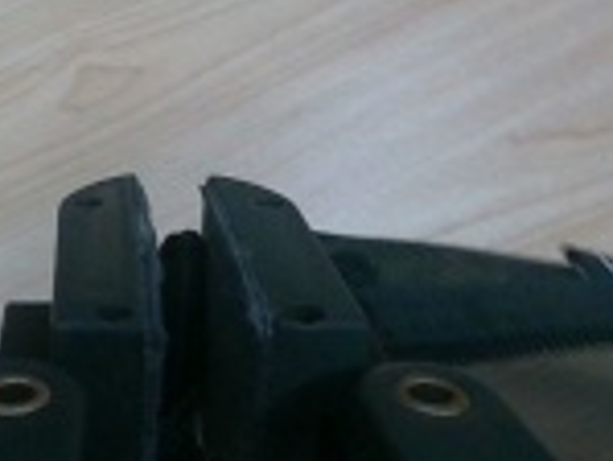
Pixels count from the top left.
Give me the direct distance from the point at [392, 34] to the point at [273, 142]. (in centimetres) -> approx. 4 centimetres
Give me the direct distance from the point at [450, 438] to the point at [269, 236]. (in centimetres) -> approx. 4 centimetres
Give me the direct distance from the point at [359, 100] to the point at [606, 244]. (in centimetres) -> approx. 6 centimetres
